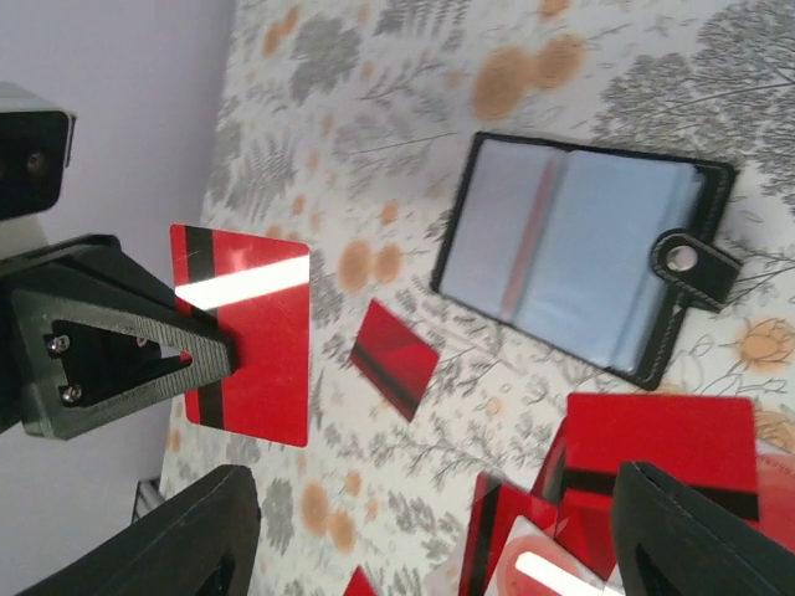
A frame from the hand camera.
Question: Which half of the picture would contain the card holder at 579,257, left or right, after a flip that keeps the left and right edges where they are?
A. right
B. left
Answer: A

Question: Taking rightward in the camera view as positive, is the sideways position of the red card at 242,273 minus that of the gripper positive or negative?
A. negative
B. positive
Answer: A

